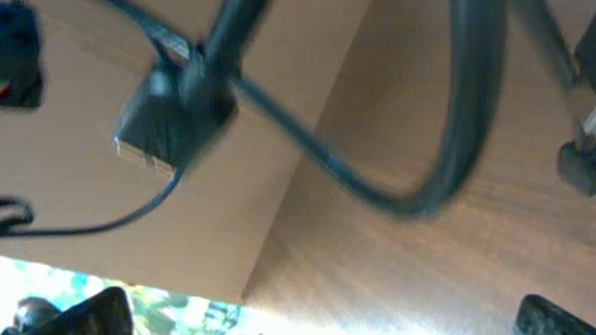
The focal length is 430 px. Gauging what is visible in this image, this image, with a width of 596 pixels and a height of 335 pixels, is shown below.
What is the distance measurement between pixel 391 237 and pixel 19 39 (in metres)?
0.54

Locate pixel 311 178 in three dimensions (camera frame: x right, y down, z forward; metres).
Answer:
(0.031, 0.024, 0.912)

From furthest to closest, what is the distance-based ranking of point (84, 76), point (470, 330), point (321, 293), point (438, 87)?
point (84, 76) → point (321, 293) → point (438, 87) → point (470, 330)

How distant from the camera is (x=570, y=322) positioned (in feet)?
0.24

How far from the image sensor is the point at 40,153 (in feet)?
2.65

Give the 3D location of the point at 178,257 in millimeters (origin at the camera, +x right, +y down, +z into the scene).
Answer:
(-251, 190, 937)

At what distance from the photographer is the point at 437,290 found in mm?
519

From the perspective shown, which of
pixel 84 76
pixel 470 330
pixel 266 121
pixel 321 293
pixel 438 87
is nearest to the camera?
pixel 470 330

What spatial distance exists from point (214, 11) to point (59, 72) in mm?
307

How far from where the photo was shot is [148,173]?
34.62 inches

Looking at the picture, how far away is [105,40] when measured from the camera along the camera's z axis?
811mm

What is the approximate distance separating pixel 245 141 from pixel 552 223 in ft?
2.13

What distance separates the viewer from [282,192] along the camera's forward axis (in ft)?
3.26

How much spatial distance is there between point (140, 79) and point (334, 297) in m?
0.54

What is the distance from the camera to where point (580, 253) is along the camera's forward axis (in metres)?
0.39

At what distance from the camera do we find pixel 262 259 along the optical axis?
97.8 centimetres

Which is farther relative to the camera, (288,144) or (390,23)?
(288,144)

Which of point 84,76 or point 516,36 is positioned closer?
point 516,36

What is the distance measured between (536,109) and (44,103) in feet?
2.61

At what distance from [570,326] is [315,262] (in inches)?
28.33

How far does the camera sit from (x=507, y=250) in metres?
0.45

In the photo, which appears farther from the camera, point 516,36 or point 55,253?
point 55,253

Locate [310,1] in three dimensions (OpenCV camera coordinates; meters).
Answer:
(0.029, -0.361, 0.936)
